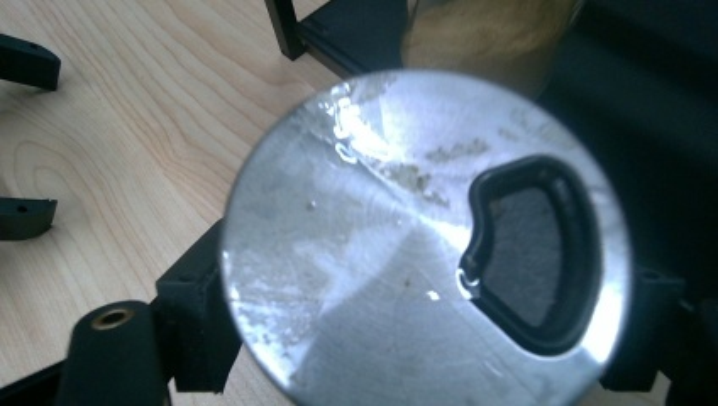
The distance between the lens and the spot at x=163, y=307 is 0.070 meters.
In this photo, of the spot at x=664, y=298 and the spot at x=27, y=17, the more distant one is the spot at x=27, y=17.
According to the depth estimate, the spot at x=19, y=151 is 0.181 meters from the camera.
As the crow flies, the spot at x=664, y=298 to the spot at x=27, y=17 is 0.328 meters.
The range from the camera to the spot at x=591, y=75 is 0.175 meters.
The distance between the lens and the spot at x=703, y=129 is 0.161 meters.
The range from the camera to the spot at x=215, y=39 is 0.208 meters.
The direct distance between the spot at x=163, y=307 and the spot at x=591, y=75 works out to 0.200 meters.
